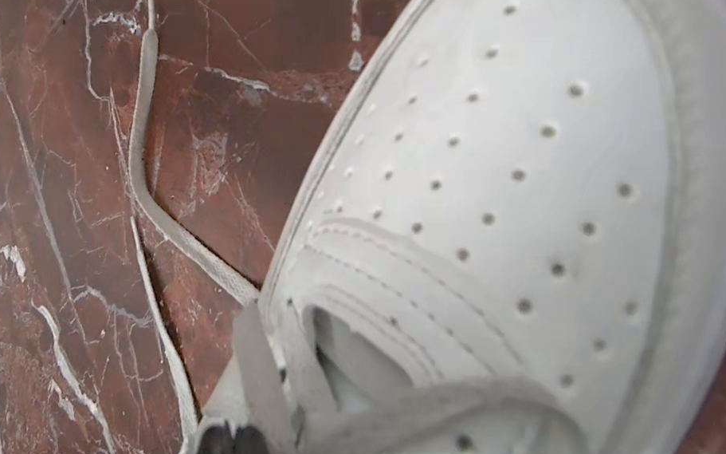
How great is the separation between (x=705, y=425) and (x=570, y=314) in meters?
0.06

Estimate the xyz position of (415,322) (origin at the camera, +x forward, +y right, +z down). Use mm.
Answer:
(97, 7, 14)

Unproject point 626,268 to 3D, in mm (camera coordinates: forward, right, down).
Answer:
(95, 37, 5)

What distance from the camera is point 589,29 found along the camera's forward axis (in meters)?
0.10

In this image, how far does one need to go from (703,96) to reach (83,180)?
29.0 cm

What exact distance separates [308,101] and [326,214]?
86 mm

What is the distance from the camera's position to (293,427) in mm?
103

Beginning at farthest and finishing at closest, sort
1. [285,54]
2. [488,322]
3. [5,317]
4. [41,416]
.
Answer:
[5,317]
[41,416]
[285,54]
[488,322]

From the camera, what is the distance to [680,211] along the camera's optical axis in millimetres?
97

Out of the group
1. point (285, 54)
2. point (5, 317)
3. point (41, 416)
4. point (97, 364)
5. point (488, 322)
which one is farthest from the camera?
point (5, 317)

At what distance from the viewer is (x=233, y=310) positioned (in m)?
0.22

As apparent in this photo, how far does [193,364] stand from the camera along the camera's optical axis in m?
0.23

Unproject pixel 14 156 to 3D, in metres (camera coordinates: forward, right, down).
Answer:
(0.352, -0.259, -0.046)

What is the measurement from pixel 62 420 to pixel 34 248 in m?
0.11

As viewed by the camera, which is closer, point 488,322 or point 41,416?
point 488,322

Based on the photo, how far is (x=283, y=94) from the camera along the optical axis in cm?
20.2

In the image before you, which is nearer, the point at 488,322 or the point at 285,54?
the point at 488,322

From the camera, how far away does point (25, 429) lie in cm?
33.3

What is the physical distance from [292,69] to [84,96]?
6.67 inches

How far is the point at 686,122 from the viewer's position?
0.316 feet

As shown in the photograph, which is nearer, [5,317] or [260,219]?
[260,219]

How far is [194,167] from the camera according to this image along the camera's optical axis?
233 mm

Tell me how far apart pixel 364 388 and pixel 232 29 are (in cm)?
16.5
